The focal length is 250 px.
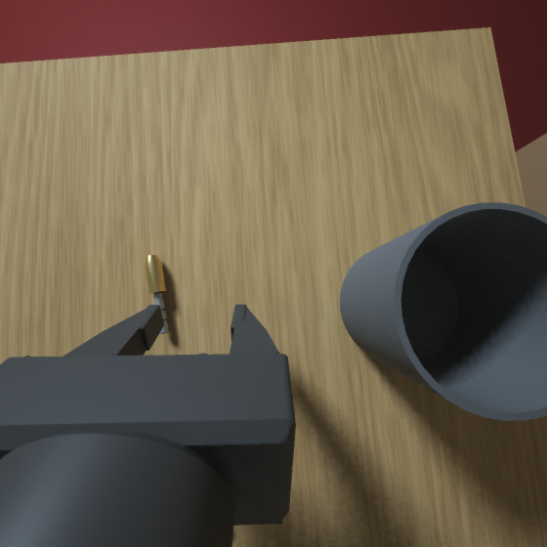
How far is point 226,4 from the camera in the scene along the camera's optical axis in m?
1.151

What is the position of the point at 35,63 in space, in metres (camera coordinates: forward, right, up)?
(0.209, -0.200, 0.177)

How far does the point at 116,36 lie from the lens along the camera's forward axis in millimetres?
1133

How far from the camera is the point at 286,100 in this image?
206mm

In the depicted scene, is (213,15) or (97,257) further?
(213,15)

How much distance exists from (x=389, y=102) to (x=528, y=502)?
12.40 inches

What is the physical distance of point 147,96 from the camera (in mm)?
206

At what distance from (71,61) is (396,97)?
0.896 feet

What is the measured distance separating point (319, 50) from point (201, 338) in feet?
0.840

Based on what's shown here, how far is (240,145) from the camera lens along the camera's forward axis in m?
0.202

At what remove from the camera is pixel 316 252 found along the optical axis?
193 mm

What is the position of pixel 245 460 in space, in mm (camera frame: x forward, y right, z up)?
(67, -8, -51)

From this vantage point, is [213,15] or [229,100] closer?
[229,100]

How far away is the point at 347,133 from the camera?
0.666ft

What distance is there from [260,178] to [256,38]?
136.5 centimetres

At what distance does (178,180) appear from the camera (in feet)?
0.652

